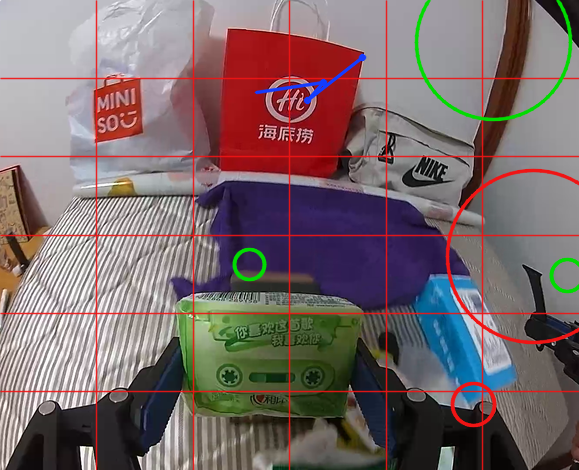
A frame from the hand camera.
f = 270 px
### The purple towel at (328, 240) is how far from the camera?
approximately 14.9 in

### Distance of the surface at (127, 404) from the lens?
approximately 2.2 in

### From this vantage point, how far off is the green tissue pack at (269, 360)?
approximately 3.5 in

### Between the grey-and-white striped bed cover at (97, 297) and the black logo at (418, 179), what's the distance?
approximately 22.8 in

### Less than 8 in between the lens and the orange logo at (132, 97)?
no

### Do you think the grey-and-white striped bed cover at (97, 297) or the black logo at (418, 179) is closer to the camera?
the grey-and-white striped bed cover

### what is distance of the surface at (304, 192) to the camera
approximately 16.6 in

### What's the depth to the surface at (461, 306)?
approximately 10.1 in

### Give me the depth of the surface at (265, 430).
approximately 7.0 in

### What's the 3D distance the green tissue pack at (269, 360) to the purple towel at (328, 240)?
approximately 11.8 in

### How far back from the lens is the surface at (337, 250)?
approximately 14.5 in

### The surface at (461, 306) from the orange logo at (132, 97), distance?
approximately 19.9 in

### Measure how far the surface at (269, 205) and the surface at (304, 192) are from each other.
approximately 2.4 in

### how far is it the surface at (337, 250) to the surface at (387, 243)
approximately 3.9 in

